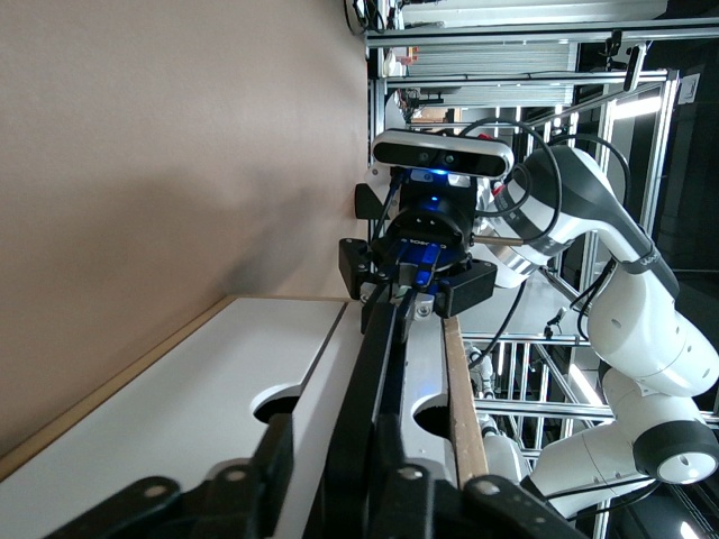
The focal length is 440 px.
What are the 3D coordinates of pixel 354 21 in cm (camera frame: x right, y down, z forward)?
(-2.1, -62.2, 106.4)

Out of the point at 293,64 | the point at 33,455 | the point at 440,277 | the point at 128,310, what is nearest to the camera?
the point at 33,455

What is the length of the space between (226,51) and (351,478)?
389 mm

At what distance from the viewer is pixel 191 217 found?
346 mm

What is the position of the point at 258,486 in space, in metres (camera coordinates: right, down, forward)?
(-0.028, 0.057, 0.115)

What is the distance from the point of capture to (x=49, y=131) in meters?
0.210

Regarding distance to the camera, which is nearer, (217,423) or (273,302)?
(217,423)

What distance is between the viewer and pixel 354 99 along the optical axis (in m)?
1.112

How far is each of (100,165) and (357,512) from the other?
0.227 meters

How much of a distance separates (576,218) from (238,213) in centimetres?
35.4

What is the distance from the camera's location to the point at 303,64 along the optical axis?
0.647 metres

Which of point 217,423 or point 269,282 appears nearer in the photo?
point 217,423

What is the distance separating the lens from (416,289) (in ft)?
1.049

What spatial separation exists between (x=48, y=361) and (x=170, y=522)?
15.5cm

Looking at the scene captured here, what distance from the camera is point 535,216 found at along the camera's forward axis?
1.545 ft

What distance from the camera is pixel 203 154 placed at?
14.22 inches

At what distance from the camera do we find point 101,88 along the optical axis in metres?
0.243

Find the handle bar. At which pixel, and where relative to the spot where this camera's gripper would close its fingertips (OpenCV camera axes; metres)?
(376, 361), offset (0.017, -0.021, 0.044)
